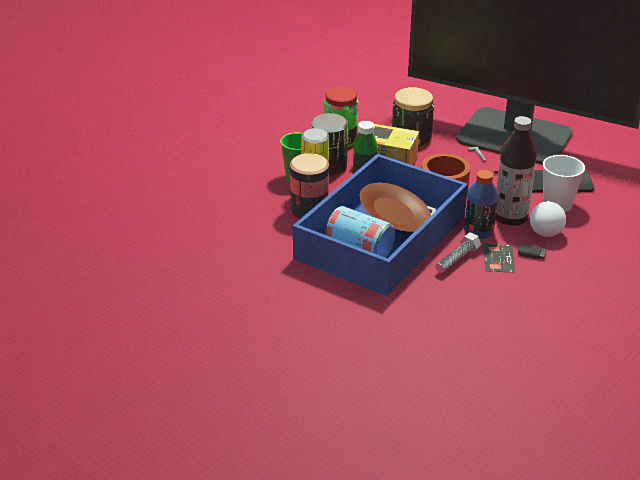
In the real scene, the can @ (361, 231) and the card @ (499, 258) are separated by 0.26m, point to point.
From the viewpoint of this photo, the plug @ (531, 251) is 2.08m away.
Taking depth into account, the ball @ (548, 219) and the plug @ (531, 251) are 0.07m apart.
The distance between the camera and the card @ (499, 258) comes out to 2.08m.
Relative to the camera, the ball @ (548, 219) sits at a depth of 2.10m.
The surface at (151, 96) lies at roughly 2.59m from the camera.
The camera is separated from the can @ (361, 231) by 2.04m.
